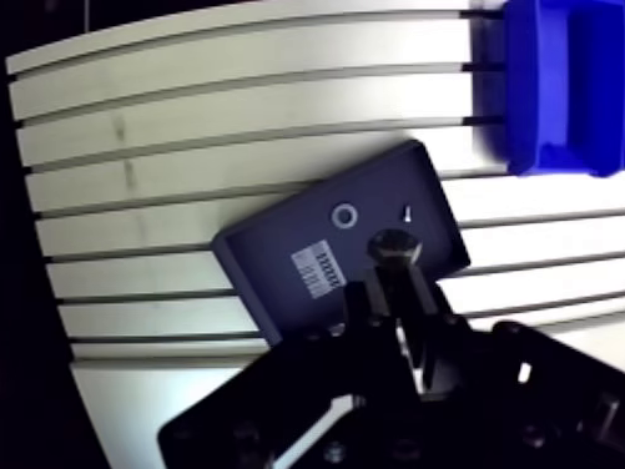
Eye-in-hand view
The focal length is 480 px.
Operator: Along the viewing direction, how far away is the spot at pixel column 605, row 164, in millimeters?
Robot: roughly 380 millimeters
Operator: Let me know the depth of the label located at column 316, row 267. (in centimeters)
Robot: roughly 45.5 centimeters
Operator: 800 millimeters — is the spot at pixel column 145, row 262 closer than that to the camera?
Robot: yes
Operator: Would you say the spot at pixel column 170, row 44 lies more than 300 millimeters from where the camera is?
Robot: yes
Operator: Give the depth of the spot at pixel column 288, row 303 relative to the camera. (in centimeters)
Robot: roughly 46.6 centimeters
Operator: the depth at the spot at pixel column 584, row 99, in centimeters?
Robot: roughly 39.8 centimeters
